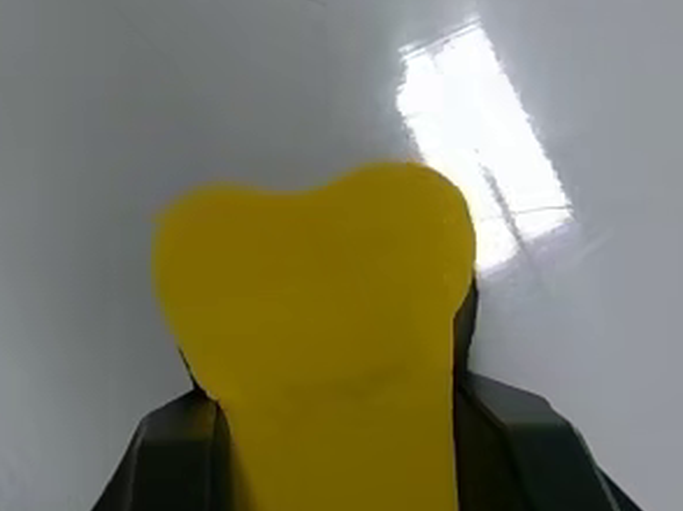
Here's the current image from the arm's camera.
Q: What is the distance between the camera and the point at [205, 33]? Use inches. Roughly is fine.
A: 5
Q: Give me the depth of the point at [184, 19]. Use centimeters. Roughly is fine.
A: 13
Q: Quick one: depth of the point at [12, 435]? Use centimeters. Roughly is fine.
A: 11
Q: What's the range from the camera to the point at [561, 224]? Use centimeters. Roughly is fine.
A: 12
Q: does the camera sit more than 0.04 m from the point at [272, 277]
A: Yes.
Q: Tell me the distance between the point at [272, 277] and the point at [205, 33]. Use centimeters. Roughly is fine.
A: 5
